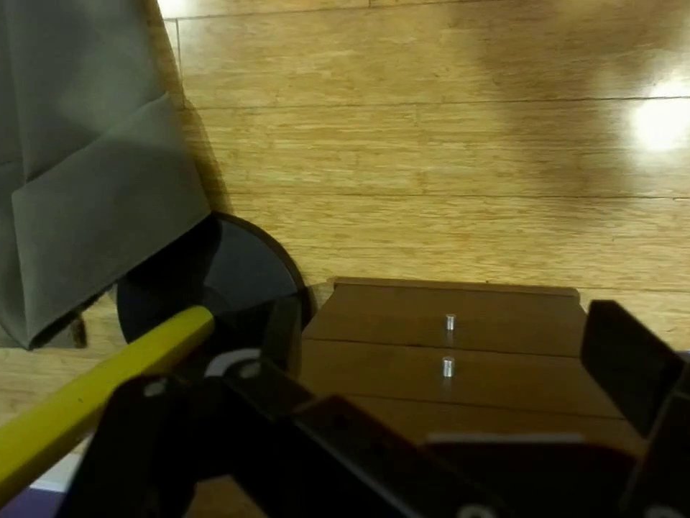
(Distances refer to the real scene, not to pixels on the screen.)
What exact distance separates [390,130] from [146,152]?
36.7 cm

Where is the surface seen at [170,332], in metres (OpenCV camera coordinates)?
(-0.255, 0.108, 0.768)

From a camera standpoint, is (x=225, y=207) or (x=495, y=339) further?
(x=225, y=207)

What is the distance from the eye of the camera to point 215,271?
2.839 feet

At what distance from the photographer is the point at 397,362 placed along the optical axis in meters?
0.55

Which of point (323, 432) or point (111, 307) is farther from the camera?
point (111, 307)

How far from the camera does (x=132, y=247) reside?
76.4cm

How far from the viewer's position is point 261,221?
0.88 metres

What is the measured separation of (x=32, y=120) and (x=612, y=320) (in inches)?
33.57

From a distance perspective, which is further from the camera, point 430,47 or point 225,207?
point 225,207

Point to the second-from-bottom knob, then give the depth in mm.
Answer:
[448,367], 522 mm

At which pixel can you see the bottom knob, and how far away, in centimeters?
(451, 321), 64.0 centimeters

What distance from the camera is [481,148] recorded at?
78.2cm

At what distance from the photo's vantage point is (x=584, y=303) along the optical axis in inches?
31.65

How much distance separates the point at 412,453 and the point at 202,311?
817 mm

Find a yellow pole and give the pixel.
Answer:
(71,403)

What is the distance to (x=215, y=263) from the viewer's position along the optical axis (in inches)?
34.01

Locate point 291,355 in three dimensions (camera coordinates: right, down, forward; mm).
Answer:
(-13, 24, 131)

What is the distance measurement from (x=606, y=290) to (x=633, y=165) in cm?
18.4

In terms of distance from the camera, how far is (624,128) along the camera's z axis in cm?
73.9
